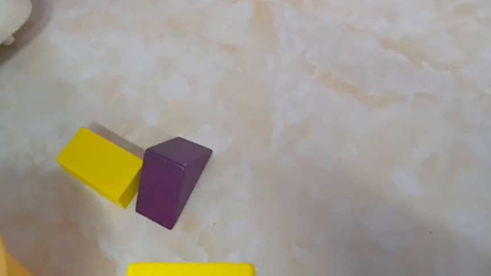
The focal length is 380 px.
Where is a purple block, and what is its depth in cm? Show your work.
Location: (176, 159)
Edges: (143, 165), (192, 190)
Size in the image = sqrt((192 - 143)^2 + (190 - 165)^2) = 55 px
Physical size: about 3.4 cm
Distance = focal length * physical size / size in the image = 380 * 3.4 / 55 = 23.5 cm
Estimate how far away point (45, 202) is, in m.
0.267
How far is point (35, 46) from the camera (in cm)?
36.2
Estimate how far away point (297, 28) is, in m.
0.313
